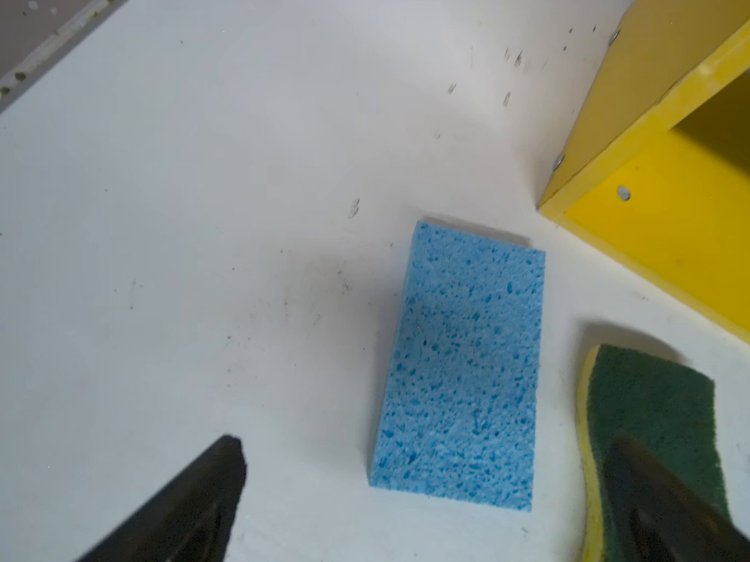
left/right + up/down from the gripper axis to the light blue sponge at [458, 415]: Right 0.7 inches, then down 2.5 inches
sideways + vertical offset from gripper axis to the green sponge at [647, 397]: Right 4.6 inches, then down 2.5 inches
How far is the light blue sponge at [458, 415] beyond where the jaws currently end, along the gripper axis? 2.4 inches
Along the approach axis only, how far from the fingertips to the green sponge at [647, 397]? 2.9 inches
